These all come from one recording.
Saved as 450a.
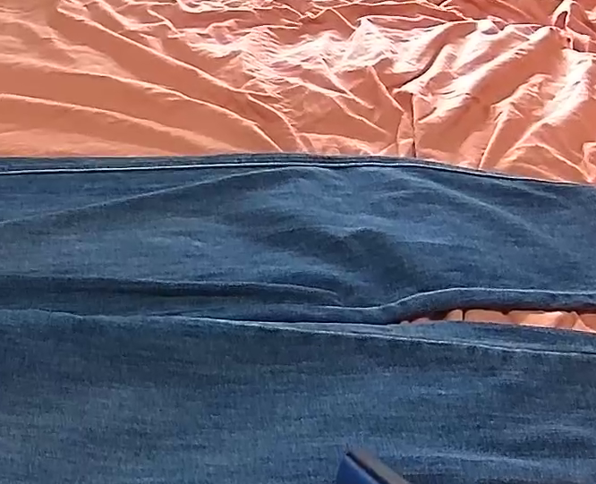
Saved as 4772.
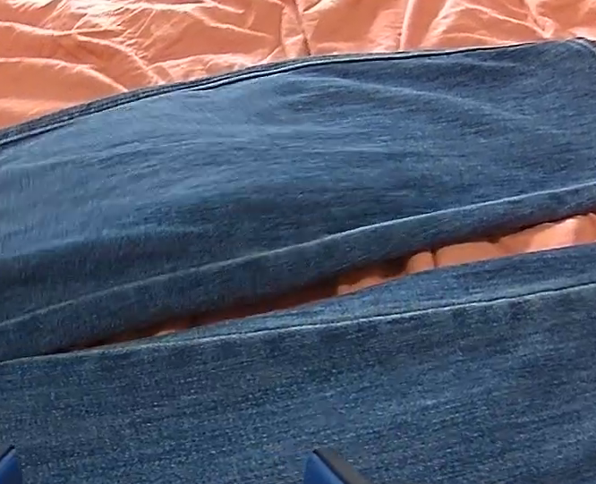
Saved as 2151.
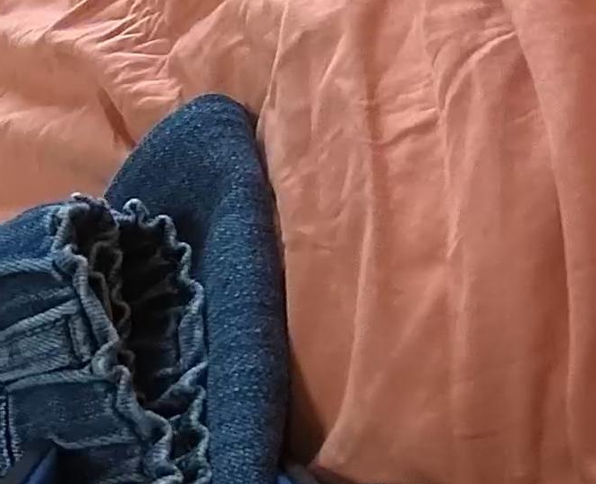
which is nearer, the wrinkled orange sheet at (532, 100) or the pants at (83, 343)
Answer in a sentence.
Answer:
That would be the wrinkled orange sheet.
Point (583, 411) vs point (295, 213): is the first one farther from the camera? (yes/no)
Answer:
no
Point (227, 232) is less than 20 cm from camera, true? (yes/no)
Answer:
yes
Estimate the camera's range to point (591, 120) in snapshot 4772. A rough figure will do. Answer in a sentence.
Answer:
It's 41 cm away.
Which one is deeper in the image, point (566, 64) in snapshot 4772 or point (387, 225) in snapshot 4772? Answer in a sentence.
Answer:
Point (566, 64) in snapshot 4772 is further away.
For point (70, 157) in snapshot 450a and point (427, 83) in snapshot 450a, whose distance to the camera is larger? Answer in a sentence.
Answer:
It would be point (427, 83) in snapshot 450a.
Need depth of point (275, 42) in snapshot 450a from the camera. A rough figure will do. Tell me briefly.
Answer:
91 cm, roughly.
